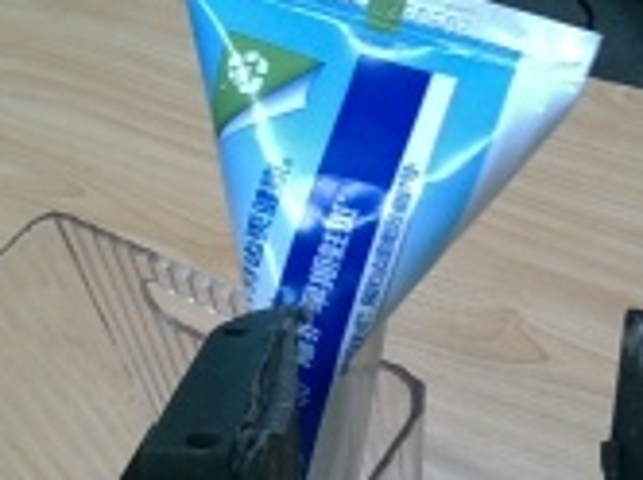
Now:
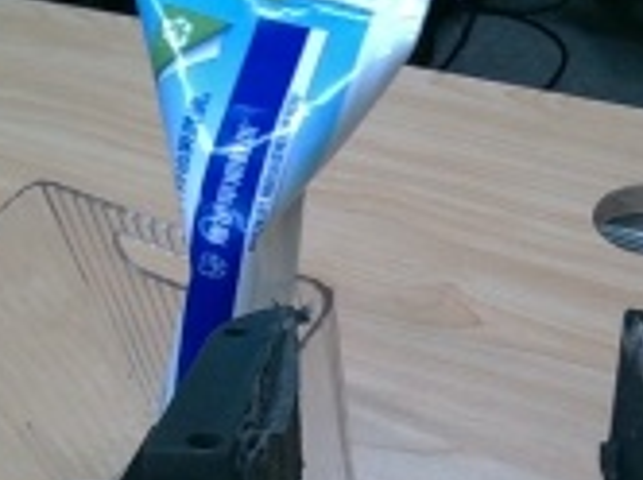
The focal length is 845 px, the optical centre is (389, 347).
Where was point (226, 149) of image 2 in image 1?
[315, 234]
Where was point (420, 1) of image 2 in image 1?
[578, 39]
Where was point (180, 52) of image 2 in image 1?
[253, 99]
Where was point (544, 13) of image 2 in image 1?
out of view
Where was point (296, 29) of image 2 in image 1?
[413, 73]
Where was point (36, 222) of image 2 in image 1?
[49, 262]
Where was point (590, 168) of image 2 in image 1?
out of view
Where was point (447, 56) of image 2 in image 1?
hidden
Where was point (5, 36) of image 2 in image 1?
out of view
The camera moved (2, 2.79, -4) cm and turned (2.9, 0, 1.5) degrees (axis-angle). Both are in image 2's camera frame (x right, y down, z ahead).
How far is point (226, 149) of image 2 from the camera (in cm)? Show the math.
Match in image 1: (315, 234)
Lens distortion: small
Corrected for the turn = (315, 234) rotated by (-2.9, 0, -1.5) degrees = (313, 279)
Parallax in y = 279 - 149 = 130 px
Pixels from centre = 279 - 347 = -68 px
Depth = (focal length * move down - pixels from centre * move ahead) / parallax = (845 * 2.79 - (-68) * (-4)) / 130 = (2357.55 - 272) / 130 = 2085.55 / 130 = 16.0 cm
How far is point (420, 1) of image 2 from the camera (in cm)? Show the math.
Match in image 1: (578, 39)
Lens distortion: small
Corrected for the turn = (578, 39) rotated by (-2.9, 0, -1.5) degrees = (567, 82)
Parallax in x = 567 - 420 = 147 px
Pixels from centre = 567 - 389 = 178 px
Depth = (focal length * move right - pixels from centre * move ahead) / parallax = (845 * 2 - 178 * (-4)) / 147 = (1690 - (-712)) / 147 = 2402 / 147 = 16.3 cm
